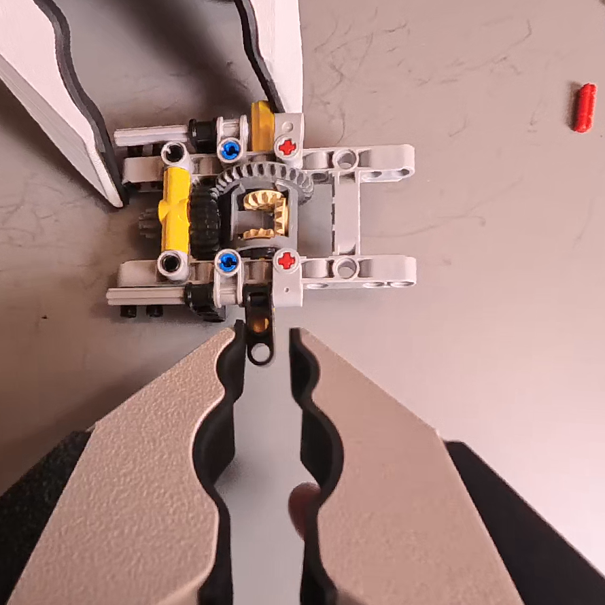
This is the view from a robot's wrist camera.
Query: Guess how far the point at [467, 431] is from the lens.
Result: 173 millimetres
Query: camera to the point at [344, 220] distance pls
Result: 162 millimetres
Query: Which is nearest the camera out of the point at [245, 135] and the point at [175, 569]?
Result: the point at [175, 569]
